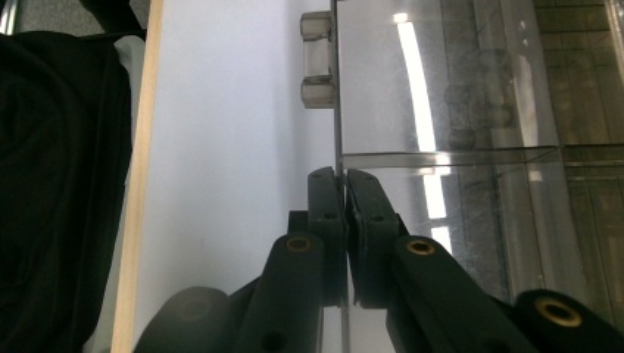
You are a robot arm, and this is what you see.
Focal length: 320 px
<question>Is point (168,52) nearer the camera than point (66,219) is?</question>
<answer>Yes</answer>
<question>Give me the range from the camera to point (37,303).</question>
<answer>24.2 centimetres</answer>
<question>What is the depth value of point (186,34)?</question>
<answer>21.0 centimetres</answer>
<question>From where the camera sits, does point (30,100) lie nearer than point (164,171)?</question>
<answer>No</answer>
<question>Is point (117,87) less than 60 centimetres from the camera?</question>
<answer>Yes</answer>
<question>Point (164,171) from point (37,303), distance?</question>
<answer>16.5 centimetres</answer>
